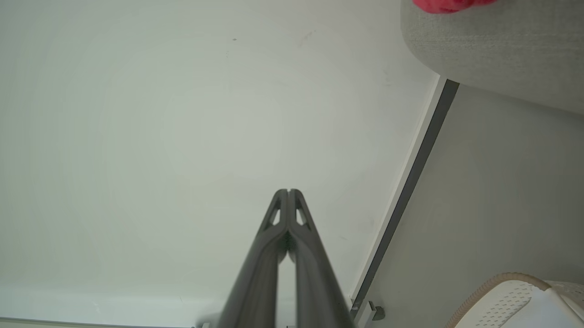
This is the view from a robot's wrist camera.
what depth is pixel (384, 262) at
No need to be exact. About 91 cm.
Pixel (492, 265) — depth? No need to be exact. About 47 cm.
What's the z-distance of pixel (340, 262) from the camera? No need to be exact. About 93 cm.
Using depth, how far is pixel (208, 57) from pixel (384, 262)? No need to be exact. About 94 cm.
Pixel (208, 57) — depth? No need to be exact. About 52 cm.
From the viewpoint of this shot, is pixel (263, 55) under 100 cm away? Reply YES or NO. YES.
